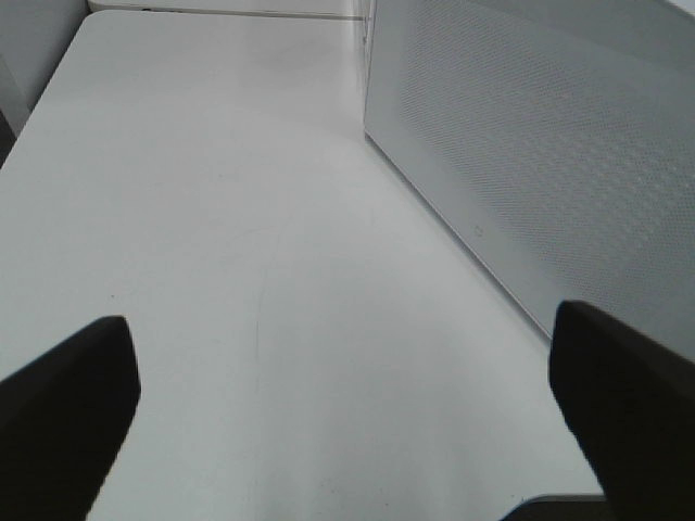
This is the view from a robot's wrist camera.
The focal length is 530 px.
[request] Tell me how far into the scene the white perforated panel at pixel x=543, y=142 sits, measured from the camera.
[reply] 33.6cm
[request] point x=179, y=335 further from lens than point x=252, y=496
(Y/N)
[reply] Y
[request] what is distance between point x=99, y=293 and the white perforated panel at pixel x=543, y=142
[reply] 33.6cm
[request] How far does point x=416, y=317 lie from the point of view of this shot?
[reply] 41.3cm
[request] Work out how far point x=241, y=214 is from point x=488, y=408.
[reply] 25.4cm
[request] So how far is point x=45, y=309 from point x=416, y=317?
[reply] 27.7cm
